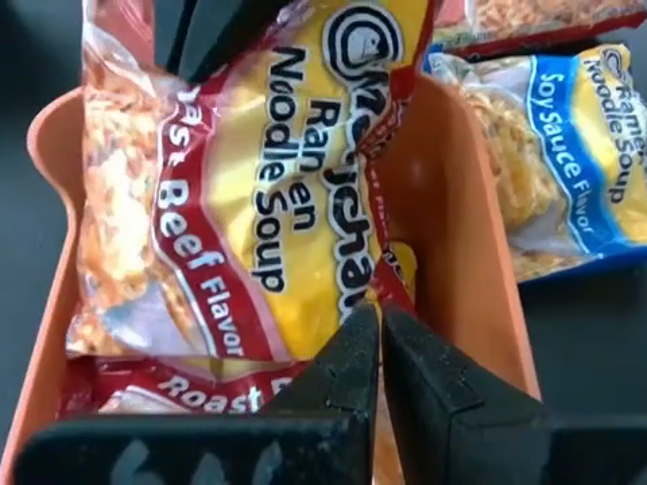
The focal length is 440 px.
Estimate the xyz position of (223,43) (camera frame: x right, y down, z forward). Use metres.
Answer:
(-0.022, -0.044, 0.099)

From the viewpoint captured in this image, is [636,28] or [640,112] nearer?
[640,112]

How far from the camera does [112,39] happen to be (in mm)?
113

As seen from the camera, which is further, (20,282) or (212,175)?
(20,282)

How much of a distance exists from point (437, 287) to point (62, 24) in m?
0.298

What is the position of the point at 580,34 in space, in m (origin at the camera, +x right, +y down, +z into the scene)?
(0.144, -0.117, 0.239)

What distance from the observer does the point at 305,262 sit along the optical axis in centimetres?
11.5

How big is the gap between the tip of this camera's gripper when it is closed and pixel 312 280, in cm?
2.1

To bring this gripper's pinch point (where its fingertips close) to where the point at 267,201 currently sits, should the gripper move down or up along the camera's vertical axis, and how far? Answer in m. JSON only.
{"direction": "up", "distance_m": 0.030}

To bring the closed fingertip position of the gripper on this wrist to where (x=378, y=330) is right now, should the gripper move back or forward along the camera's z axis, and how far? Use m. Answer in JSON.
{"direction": "back", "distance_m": 0.020}

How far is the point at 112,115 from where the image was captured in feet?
0.382

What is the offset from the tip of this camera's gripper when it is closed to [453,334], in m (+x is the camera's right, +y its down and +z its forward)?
(0.028, 0.010, 0.032)

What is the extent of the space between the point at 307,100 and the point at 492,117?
0.349 ft

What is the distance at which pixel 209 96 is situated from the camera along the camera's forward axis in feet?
0.348

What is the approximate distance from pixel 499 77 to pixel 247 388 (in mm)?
173

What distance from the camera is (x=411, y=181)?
161 millimetres

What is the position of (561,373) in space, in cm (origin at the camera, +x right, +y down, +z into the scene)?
(9.6, 5.3, 17.1)

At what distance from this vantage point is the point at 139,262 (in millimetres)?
115

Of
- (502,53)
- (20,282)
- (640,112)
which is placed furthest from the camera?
(502,53)

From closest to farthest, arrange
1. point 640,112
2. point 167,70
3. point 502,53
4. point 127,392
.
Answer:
point 167,70, point 127,392, point 640,112, point 502,53

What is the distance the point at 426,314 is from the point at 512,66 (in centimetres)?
12.5

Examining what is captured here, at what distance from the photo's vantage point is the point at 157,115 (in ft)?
0.362

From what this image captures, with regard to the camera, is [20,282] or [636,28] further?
[636,28]

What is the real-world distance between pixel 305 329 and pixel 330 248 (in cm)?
2.3

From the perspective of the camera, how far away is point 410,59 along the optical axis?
114 millimetres

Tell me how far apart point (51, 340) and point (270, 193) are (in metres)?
0.091

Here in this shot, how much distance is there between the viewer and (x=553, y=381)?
0.170 m
